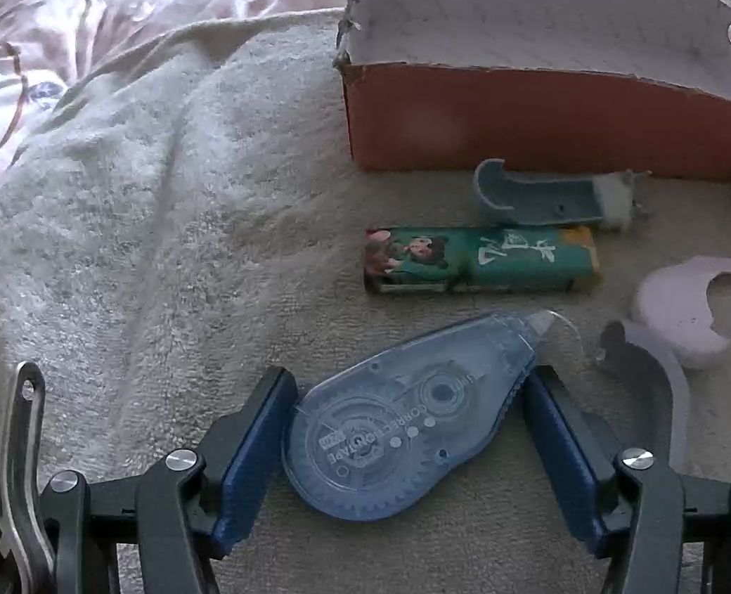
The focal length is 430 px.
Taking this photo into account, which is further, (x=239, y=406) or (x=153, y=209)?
(x=153, y=209)

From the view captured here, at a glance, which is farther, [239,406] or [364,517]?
[239,406]

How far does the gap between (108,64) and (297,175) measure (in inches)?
9.58

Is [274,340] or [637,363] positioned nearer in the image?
[637,363]

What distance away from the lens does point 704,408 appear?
0.338 ft

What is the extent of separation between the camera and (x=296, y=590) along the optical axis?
0.091m

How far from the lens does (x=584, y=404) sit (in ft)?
0.365

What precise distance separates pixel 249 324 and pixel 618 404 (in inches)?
4.54

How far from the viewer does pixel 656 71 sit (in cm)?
21.3

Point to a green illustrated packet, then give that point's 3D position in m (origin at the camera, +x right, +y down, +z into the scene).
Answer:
(479,261), at (0.036, -0.011, 0.131)

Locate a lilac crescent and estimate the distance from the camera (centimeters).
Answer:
(680, 311), 11.4 centimeters

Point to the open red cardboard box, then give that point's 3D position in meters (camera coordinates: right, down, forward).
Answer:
(553, 128), at (0.070, -0.063, 0.143)

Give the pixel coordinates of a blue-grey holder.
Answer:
(546, 202)

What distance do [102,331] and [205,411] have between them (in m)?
0.050

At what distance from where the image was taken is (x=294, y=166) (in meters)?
0.176

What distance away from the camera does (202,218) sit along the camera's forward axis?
0.521 feet

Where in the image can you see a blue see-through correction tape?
(405, 437)

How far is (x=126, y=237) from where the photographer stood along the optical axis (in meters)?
0.152

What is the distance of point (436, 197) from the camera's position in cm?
15.9

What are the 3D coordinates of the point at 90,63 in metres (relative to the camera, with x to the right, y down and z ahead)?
(-0.317, -0.247, 0.358)

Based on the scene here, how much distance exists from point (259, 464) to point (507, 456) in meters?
0.064

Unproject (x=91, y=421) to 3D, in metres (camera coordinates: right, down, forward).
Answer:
(-0.087, 0.040, 0.113)
